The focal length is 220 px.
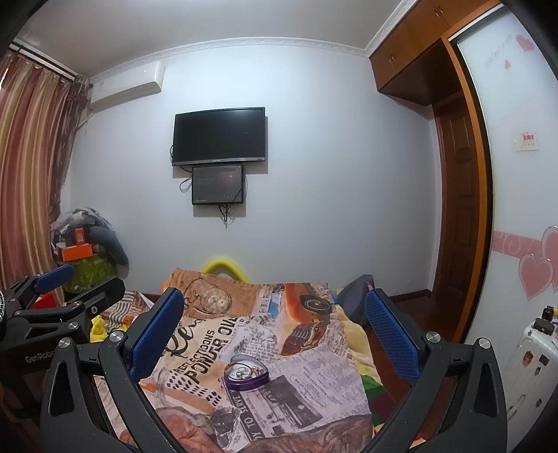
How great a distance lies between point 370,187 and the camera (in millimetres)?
1650

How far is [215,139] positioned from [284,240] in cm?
93.8

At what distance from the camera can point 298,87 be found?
4.978ft

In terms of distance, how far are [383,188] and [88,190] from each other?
273.9 centimetres

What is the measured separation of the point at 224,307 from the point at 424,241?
1.952m

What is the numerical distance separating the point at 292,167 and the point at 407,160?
3.635 feet

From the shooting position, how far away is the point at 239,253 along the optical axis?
165.8 cm

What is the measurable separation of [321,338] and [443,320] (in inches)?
63.85

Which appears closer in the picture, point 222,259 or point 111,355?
point 111,355

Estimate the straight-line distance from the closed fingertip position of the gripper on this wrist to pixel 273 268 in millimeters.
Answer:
1579

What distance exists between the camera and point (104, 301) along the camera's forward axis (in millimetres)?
108

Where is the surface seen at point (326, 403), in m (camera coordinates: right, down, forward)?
(0.107, 0.340, 0.313)

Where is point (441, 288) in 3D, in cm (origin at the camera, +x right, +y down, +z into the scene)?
(167.1, 57.5, 158.8)

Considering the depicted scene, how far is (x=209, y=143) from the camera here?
147.2cm

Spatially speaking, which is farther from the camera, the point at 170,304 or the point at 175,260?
the point at 175,260

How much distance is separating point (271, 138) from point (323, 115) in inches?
19.30

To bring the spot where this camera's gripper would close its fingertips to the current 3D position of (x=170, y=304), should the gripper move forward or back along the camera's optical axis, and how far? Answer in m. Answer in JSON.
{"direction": "back", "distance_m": 0.031}

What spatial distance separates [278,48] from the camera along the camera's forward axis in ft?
4.762

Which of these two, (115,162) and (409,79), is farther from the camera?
(115,162)

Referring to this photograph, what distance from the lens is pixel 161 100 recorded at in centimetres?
146.4

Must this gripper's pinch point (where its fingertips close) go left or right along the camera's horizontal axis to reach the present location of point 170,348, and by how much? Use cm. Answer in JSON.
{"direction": "left", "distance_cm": 27.5}

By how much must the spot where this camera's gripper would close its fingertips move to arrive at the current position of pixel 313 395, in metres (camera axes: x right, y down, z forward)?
(0.085, 0.305, 0.216)

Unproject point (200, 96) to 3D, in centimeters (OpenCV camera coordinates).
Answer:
(-60.5, -113.0, 148.5)

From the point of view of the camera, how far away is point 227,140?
4.854 ft

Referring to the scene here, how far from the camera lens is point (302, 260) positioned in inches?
66.58

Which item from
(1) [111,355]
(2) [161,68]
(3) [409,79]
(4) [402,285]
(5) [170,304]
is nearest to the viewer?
(1) [111,355]

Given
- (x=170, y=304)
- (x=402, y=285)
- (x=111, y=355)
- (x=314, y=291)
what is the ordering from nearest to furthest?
(x=111, y=355)
(x=170, y=304)
(x=314, y=291)
(x=402, y=285)
